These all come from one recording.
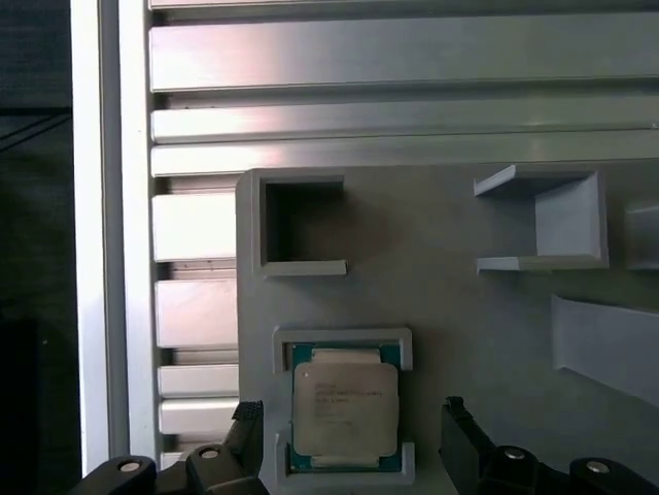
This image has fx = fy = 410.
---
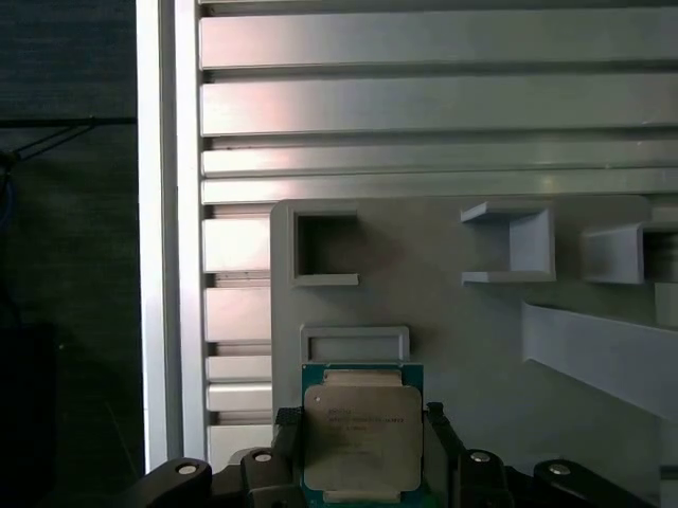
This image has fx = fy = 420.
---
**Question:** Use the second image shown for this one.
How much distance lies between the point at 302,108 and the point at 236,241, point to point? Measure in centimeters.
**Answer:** ~8.7 centimeters

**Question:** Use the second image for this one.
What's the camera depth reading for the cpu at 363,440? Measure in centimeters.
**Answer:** ~15.0 centimeters

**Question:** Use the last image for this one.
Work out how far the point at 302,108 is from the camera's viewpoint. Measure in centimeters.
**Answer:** ~24.5 centimeters

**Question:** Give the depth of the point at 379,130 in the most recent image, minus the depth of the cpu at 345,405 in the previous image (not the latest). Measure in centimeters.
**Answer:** 7.8 centimeters

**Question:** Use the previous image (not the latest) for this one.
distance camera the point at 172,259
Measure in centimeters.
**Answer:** ~19.1 centimeters

